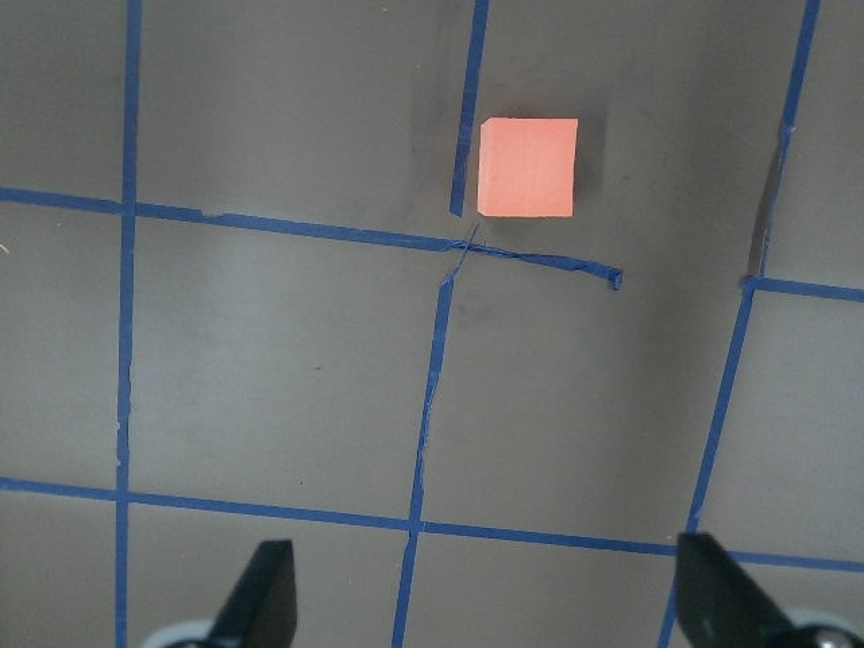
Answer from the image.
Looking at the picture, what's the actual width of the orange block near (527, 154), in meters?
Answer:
about 0.062m
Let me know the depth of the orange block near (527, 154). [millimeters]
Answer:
about 412mm
